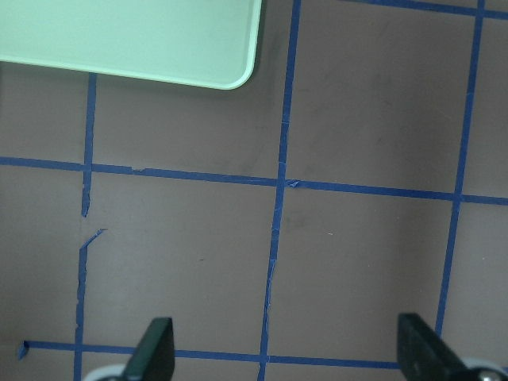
<question>How deep is the mint-green tray at pixel (x=198, y=43) relative to the fingertips, in the gripper's pointing direction?</question>
<answer>31.1 cm</answer>
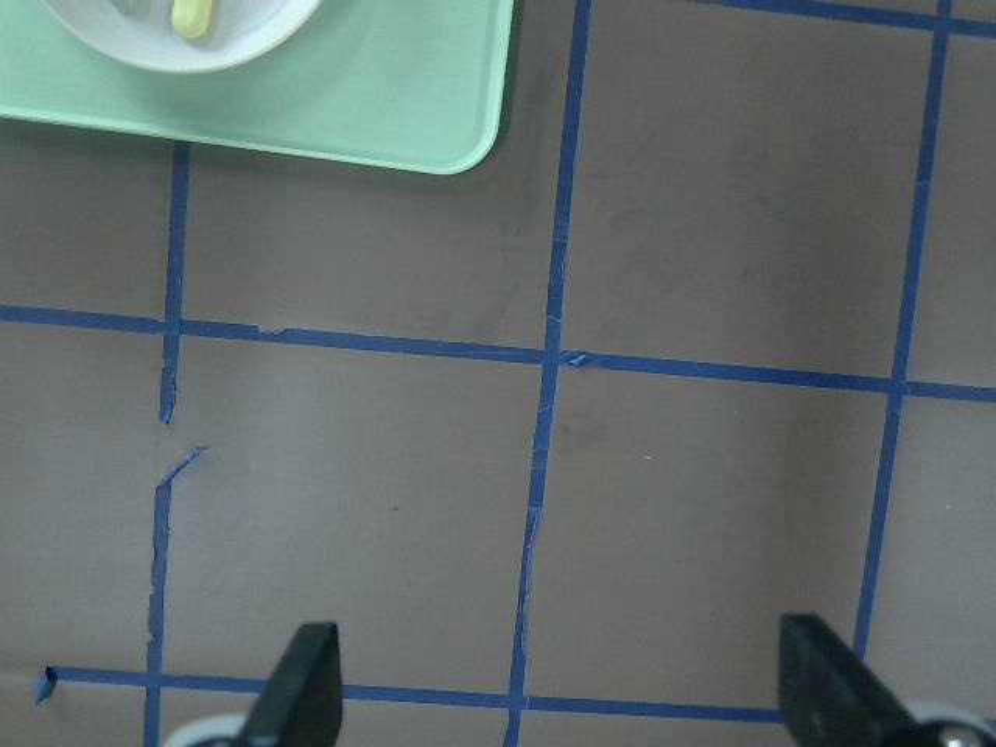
<question>How deep is the mint-green tray at pixel (x=392, y=84) relative to the fingertips, in the gripper's pointing direction?</question>
<answer>31.1 cm</answer>
